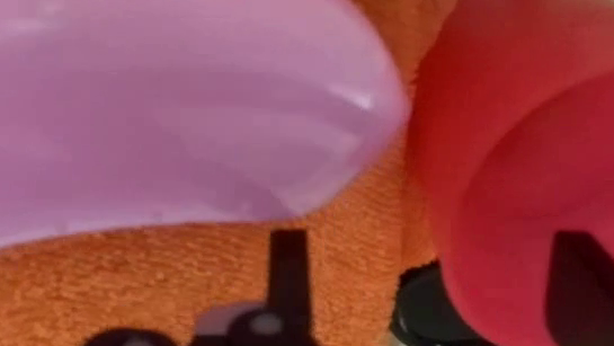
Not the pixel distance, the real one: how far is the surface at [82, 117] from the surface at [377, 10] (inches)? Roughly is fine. 3in or so.
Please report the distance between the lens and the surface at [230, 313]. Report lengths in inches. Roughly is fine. The depth is 5in.
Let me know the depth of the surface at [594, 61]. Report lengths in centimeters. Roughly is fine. I'd say 16cm.
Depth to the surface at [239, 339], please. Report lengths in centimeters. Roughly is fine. It's 12cm away.
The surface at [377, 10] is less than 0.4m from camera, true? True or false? True
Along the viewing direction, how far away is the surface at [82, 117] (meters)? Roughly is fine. It's 0.11m away.
